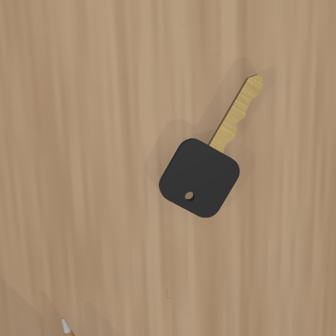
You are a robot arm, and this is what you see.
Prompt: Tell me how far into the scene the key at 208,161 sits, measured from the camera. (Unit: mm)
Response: Approx. 168 mm

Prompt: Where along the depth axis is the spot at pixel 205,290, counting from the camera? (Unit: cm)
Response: Approx. 18.3 cm

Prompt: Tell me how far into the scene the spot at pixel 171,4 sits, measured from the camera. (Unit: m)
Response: Approx. 0.158 m

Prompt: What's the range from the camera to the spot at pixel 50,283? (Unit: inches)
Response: Approx. 6.8 in

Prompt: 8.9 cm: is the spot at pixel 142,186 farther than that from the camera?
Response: Yes

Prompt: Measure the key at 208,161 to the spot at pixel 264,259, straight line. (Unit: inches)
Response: Approx. 2.0 in

